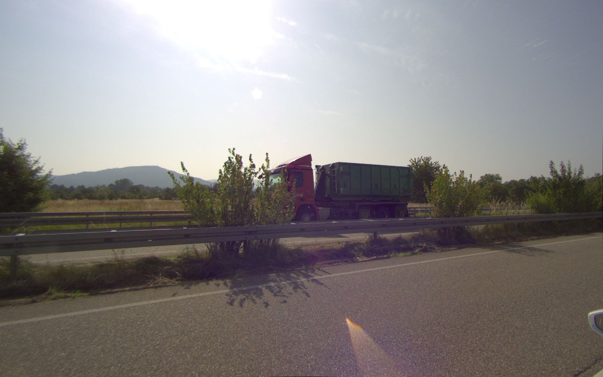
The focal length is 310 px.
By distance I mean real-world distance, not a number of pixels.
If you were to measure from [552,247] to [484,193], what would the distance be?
2355 mm

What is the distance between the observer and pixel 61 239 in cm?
519

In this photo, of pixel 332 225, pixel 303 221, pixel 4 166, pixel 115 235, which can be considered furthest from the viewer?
pixel 4 166

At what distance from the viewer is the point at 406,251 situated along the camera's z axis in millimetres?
7649

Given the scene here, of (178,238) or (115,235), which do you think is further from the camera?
(178,238)

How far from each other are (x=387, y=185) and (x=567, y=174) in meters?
8.81

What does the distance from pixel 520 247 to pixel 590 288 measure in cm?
391

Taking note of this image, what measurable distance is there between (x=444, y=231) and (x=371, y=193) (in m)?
7.79

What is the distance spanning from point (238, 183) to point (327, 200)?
8880 mm

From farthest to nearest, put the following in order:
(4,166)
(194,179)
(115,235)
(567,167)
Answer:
(567,167) > (4,166) > (194,179) > (115,235)

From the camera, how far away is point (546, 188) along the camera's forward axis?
16.1 metres

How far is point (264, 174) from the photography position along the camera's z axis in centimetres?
719

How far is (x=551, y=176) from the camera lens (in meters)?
15.7

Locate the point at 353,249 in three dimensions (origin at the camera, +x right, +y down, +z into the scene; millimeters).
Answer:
(1290, 1487, 8081)

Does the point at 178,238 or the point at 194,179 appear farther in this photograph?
the point at 194,179

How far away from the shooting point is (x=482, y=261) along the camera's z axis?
6821 millimetres

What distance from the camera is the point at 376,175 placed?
17.6m

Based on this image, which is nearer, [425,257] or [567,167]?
[425,257]

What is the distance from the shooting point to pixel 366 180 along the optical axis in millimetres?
17243

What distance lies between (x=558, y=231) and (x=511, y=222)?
92.9 inches

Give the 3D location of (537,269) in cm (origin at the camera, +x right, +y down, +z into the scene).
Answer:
(465, 149, 614)

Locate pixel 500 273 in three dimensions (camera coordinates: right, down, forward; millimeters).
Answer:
(3629, 1467, 5694)

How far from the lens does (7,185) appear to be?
14.0 m
